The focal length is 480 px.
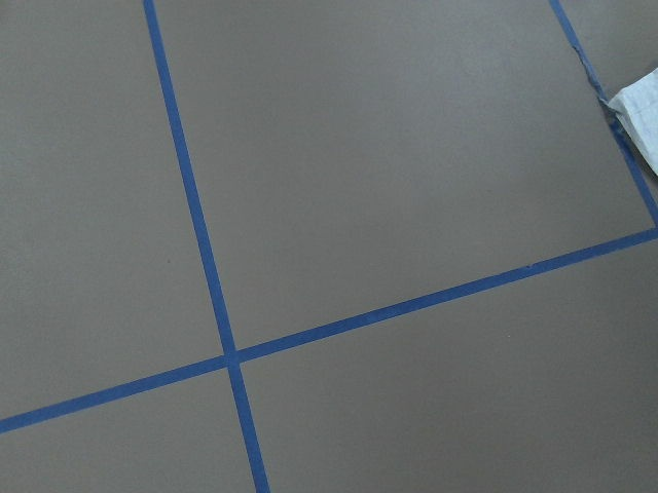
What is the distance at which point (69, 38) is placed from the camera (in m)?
0.45

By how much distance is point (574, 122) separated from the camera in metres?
0.46

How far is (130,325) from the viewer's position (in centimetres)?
39.2

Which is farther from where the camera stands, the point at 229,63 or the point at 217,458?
the point at 229,63

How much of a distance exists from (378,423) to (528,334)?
0.489ft

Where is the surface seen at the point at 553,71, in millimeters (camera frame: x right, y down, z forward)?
(222, -177, 474)

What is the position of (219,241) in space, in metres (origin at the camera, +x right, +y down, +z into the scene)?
(-0.095, -0.006, 0.413)

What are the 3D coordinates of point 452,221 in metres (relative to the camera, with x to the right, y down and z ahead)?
(0.111, -0.025, 0.429)

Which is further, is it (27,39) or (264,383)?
(27,39)

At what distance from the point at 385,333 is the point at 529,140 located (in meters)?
0.23

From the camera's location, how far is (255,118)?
17.44 inches

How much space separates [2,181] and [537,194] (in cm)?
47.7

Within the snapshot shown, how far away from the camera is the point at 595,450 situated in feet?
1.27

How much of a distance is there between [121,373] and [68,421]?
0.172ft

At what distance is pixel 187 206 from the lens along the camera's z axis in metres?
0.42

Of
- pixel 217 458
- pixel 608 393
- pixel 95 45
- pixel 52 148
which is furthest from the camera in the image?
pixel 95 45

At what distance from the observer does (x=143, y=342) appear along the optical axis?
389 mm

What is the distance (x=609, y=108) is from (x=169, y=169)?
423 millimetres

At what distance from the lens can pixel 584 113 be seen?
464 millimetres

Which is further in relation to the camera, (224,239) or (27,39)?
(27,39)

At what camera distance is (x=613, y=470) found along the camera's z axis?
385 millimetres

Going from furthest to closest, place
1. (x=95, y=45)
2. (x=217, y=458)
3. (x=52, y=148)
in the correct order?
(x=95, y=45) → (x=52, y=148) → (x=217, y=458)

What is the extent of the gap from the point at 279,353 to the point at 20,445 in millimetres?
209
